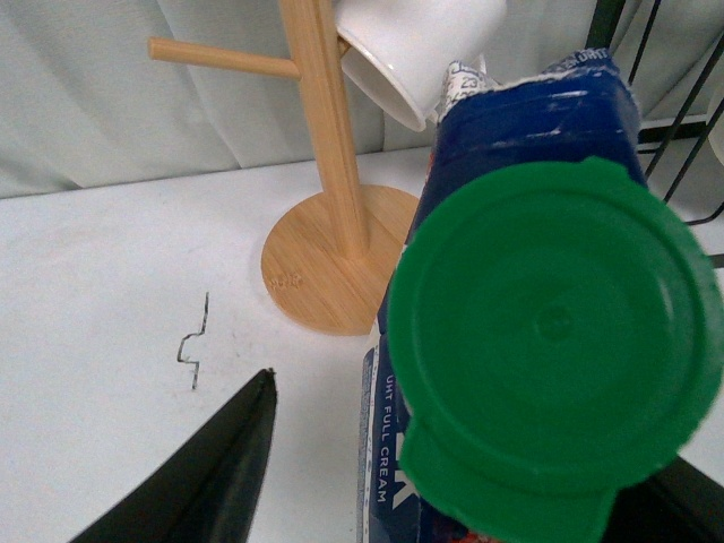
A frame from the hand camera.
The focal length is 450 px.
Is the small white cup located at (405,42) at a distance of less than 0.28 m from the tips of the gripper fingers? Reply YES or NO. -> YES.
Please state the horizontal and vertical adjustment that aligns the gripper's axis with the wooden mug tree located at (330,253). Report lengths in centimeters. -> It's 2.9 cm left and 6.7 cm down in the gripper's frame.
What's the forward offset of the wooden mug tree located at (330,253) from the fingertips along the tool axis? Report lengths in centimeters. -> I'd say 19.1 cm.
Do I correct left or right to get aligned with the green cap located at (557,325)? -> The answer is right.
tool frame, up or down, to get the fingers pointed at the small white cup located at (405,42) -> In the gripper frame, the vertical direction toward the small white cup located at (405,42) is up.
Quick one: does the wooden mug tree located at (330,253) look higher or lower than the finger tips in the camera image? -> In the camera image, the wooden mug tree located at (330,253) appears higher than the finger tips.
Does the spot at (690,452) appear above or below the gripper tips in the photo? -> In the photo, the spot at (690,452) is below the gripper tips.
